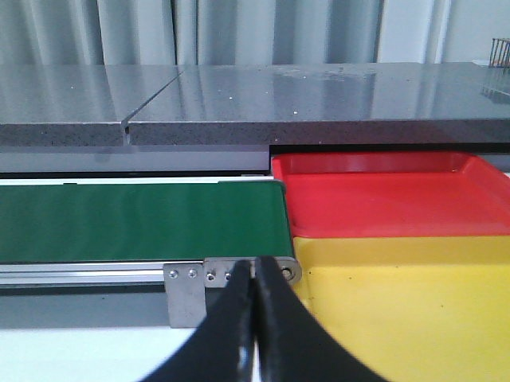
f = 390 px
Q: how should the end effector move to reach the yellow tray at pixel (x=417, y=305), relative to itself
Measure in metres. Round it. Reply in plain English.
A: Along the gripper's own axes, the yellow tray is offset from the fingertips by 0.15 metres to the right, 0.17 metres down and 0.21 metres forward.
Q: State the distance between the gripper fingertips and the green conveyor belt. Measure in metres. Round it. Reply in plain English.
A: Measured at the fingertips, my distance to the green conveyor belt is 0.32 metres.
